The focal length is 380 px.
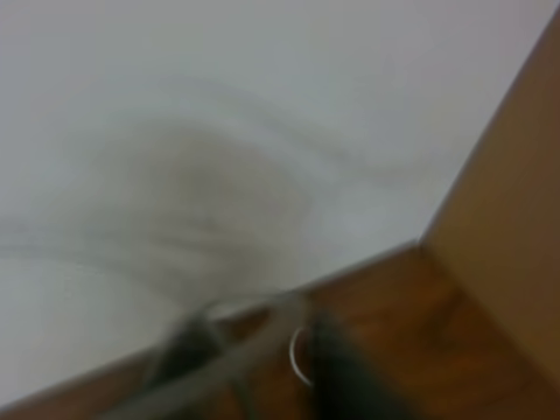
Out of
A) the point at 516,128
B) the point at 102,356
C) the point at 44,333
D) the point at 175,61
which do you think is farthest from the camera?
the point at 516,128

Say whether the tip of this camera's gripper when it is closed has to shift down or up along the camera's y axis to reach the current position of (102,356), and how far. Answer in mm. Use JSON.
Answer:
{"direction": "down", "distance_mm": 78}

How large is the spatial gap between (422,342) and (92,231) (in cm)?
29.0

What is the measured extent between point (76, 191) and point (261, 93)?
10.1cm

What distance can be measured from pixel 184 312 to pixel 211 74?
0.647 ft

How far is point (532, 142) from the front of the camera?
0.297 m

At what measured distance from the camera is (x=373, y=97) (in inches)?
9.24

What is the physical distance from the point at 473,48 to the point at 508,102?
7.9cm

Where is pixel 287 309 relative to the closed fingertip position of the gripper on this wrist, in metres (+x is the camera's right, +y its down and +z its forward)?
(0.014, 0.057, 0.256)

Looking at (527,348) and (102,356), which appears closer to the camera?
(102,356)

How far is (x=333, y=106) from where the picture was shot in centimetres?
22.2

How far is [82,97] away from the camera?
144 mm

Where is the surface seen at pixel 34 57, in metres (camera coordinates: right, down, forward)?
(-0.087, -0.054, 0.126)

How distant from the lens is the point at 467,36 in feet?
0.787

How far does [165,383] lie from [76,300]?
0.637 feet

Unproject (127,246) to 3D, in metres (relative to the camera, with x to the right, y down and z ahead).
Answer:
(-0.089, 0.021, 0.214)

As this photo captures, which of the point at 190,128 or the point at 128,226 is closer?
the point at 190,128

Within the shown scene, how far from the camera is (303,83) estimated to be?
19.8 centimetres

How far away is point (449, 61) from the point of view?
0.812ft

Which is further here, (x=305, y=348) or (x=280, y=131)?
(x=305, y=348)

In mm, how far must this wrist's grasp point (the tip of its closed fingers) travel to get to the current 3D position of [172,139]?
118

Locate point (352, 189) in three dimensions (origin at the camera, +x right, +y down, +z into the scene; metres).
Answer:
(0.055, -0.016, 0.295)

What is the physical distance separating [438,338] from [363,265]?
0.094 m

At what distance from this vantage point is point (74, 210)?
7.00 inches

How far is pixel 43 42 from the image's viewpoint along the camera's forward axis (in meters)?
0.125

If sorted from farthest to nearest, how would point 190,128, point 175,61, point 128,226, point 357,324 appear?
point 357,324
point 128,226
point 190,128
point 175,61

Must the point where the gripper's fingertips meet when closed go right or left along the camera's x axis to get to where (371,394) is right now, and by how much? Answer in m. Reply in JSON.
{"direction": "right", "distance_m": 0.022}
